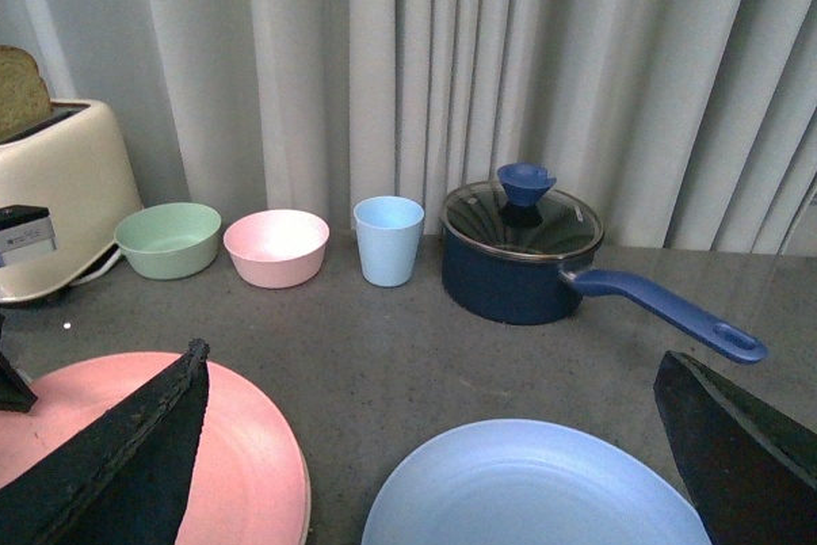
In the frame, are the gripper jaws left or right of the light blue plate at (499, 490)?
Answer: left
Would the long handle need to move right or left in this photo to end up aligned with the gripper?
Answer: left
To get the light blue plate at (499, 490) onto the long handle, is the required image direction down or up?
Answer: up
